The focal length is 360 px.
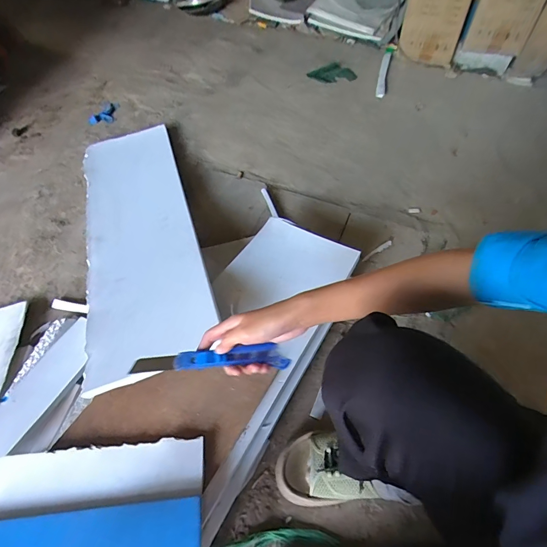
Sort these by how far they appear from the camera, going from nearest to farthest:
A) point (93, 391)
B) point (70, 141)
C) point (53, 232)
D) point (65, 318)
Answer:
point (93, 391), point (65, 318), point (53, 232), point (70, 141)

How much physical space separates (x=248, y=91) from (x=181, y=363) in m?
1.082

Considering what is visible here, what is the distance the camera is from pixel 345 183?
998 mm

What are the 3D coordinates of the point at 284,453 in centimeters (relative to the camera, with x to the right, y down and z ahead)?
(1.8, 28.3, 57.1)

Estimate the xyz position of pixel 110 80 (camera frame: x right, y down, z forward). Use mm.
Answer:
(-550, -651, 1225)

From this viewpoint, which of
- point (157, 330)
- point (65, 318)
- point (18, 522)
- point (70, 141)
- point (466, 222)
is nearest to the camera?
point (18, 522)

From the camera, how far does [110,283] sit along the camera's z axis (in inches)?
27.70

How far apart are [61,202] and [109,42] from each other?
812mm

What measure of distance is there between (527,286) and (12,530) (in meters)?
0.637

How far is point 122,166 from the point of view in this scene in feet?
3.179

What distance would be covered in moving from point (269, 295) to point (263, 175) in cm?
43.9

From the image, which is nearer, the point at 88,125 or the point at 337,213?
the point at 337,213

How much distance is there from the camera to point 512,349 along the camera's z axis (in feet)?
2.254

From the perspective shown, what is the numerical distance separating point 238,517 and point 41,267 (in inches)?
25.49

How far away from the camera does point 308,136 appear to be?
1113mm

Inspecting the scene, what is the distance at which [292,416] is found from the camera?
2.114 feet

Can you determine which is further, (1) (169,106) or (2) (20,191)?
(1) (169,106)

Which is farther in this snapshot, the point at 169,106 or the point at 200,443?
the point at 169,106

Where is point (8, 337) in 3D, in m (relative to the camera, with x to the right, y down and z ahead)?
(-0.498, 0.120, 0.681)

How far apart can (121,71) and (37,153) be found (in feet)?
1.436

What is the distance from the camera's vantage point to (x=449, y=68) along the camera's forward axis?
149.4 cm

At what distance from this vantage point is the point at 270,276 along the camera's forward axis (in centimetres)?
72.4

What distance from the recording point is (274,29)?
154.9cm
